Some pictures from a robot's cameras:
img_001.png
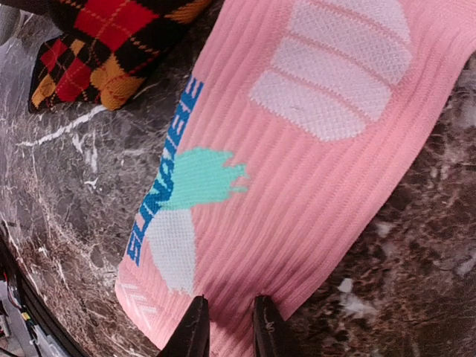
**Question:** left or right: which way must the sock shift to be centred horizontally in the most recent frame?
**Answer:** left

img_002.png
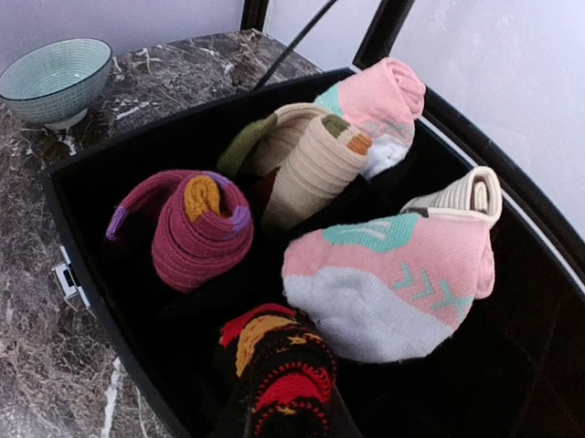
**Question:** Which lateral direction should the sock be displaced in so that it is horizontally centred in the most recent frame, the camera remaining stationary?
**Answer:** left

